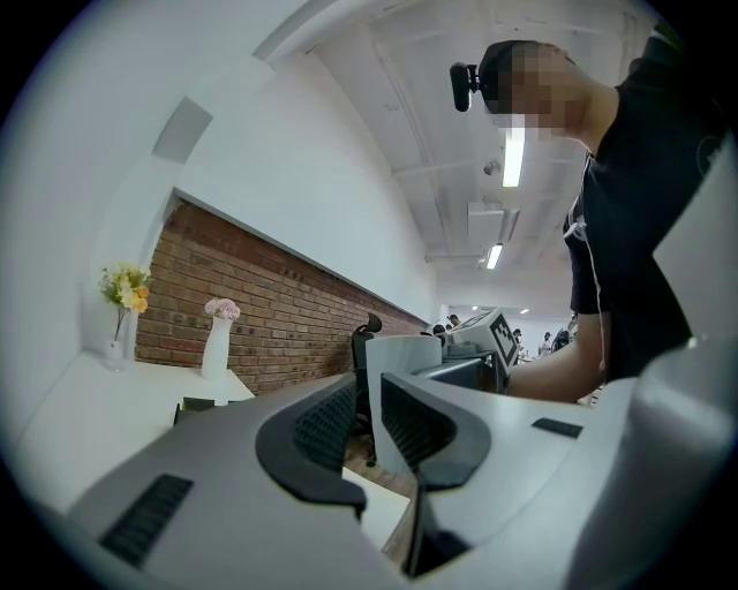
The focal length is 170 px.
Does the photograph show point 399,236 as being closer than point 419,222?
Yes

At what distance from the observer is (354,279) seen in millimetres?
1498

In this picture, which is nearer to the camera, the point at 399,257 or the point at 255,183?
the point at 255,183

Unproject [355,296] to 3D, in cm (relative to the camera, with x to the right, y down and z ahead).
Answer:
(-13.1, 2.9, 175.1)

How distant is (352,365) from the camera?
5.738 feet

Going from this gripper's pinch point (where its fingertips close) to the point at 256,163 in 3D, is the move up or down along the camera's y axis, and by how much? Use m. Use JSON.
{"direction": "up", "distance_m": 0.717}

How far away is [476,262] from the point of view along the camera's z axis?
131.53 inches

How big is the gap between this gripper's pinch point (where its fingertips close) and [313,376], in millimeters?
1401

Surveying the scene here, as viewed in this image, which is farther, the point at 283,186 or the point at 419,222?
the point at 419,222

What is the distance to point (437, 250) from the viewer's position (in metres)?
3.823

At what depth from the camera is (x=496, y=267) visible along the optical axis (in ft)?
13.950

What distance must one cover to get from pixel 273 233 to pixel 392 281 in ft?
5.308

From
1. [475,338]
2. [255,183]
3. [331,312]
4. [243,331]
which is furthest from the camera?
[331,312]

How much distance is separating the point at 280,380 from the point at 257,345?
32.0 cm

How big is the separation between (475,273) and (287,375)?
5.111 meters

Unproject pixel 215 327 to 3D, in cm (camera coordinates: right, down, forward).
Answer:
(-54.6, 12.1, 49.5)

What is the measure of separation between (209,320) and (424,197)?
2.899m

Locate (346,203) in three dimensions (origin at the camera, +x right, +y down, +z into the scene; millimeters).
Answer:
(-182, -744, 1325)

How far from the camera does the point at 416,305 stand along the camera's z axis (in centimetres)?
332.2

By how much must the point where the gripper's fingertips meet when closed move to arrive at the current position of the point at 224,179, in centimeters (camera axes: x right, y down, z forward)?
(-64.7, -56.3, 44.3)

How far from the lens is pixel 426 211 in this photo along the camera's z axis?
8.888 feet

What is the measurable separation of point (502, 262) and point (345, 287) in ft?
15.850

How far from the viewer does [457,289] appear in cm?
467.5

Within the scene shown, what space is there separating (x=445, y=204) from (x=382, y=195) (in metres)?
1.434

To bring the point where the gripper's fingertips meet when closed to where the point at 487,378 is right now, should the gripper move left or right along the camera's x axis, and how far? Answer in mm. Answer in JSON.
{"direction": "right", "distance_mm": 108}

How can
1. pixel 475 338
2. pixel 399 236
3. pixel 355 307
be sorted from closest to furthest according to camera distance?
pixel 475 338, pixel 355 307, pixel 399 236

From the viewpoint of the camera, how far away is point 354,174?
138.1 cm
